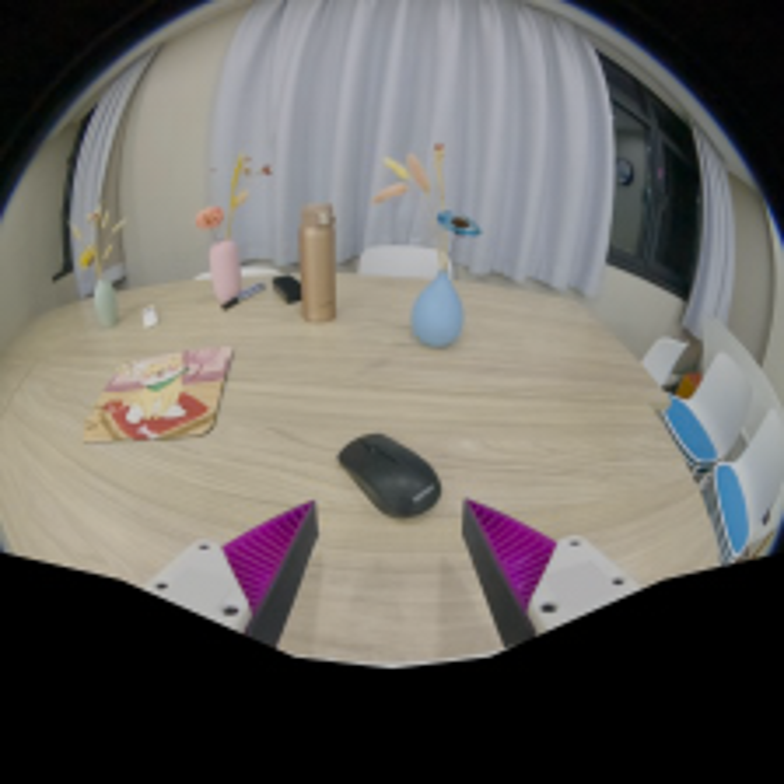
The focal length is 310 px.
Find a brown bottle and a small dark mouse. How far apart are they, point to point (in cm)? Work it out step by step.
Brown bottle: pixel (316, 229), depth ~ 44.0 cm
Small dark mouse: pixel (397, 484), depth ~ 26.0 cm
Gap across the image ~ 36.8 cm
Depth gap = 44.0 - 26.0 = 18.0 cm
Distance = sqrt(gap across the image**2 + depth gap**2) = sqrt(36.8**2 + 18.0**2) = 41.0 cm
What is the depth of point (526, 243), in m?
1.00
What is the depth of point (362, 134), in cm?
81.7
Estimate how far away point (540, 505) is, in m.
0.28
